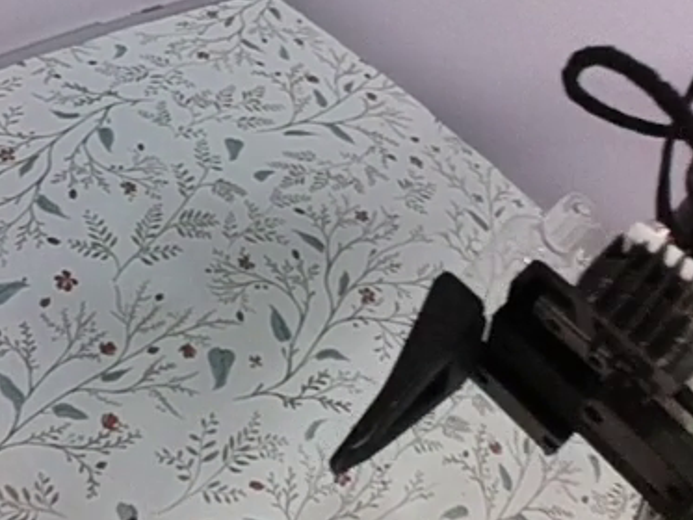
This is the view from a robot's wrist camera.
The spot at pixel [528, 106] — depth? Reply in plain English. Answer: Relative to the camera, the spot at pixel [528, 106] sits at a depth of 29.3 in.
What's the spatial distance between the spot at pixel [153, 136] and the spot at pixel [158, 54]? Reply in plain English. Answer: The direct distance between the spot at pixel [153, 136] and the spot at pixel [158, 54] works out to 5.0 in.
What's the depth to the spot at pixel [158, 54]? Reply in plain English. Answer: Along the camera's viewing axis, the spot at pixel [158, 54] is 24.0 in out.
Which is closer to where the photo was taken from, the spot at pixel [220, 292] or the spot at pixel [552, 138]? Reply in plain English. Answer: In this photo, of the spot at pixel [220, 292] and the spot at pixel [552, 138], the one closer to the camera is the spot at pixel [220, 292].
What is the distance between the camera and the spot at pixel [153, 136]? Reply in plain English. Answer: The depth at the spot at pixel [153, 136] is 21.1 in.
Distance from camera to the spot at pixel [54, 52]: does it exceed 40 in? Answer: no
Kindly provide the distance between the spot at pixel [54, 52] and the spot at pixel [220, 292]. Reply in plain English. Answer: The 3D distance between the spot at pixel [54, 52] and the spot at pixel [220, 292] comes to 12.1 in.
